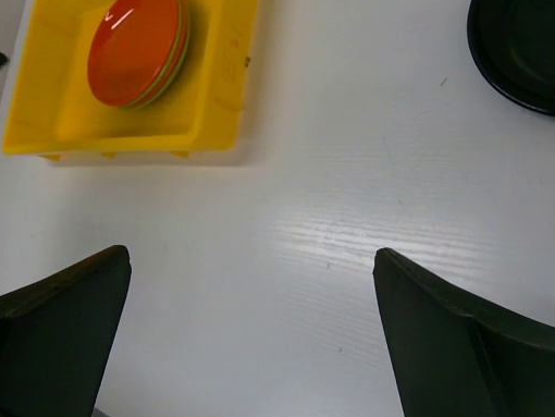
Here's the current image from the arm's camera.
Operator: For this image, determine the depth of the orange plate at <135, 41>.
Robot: The camera is 49.9 centimetres from the orange plate at <135, 41>.
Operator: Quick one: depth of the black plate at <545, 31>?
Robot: 27.3 centimetres or so.
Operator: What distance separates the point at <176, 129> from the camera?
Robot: It's roughly 45.4 centimetres from the lens.
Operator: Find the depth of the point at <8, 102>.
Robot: Maybe 70.7 centimetres.
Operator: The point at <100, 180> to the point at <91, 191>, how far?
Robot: My estimate is 2.0 centimetres.
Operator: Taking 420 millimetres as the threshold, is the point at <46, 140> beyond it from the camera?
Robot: Yes
